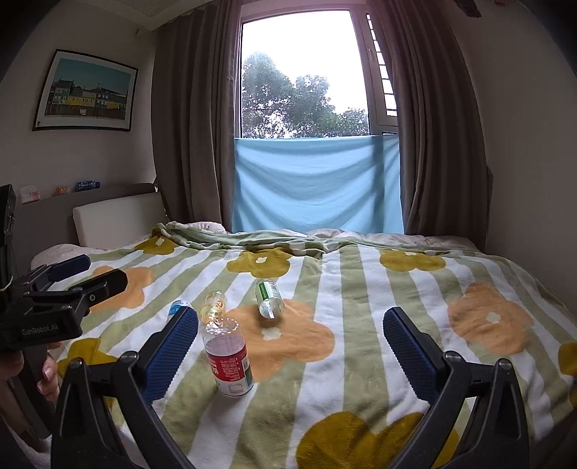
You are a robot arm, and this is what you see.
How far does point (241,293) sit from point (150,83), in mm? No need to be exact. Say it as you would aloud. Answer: one thousand six hundred ninety-one millimetres
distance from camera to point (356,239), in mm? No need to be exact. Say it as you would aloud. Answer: nine hundred thirty-six millimetres
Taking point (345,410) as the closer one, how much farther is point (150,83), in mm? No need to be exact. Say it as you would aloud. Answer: eight hundred twenty-six millimetres
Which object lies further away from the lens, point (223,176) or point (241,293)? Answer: point (223,176)
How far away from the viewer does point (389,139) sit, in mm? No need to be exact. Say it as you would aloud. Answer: one thousand one hundred forty-three millimetres
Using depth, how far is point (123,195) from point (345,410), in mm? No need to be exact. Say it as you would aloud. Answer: one thousand four hundred two millimetres
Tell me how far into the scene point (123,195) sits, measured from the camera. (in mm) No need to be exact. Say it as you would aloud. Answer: one thousand eight millimetres
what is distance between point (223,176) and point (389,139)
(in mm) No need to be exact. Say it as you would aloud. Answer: one thousand forty-three millimetres
